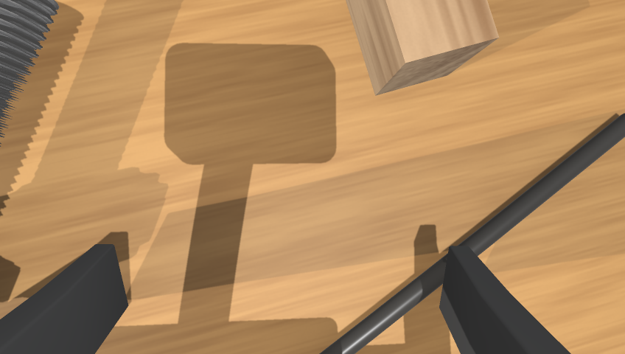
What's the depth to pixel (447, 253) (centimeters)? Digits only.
12.8

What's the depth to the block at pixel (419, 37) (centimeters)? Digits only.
9.9

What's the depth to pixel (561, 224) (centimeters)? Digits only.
13.3

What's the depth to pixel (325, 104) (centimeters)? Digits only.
12.7

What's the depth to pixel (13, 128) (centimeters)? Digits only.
11.8

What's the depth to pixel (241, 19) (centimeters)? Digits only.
12.7

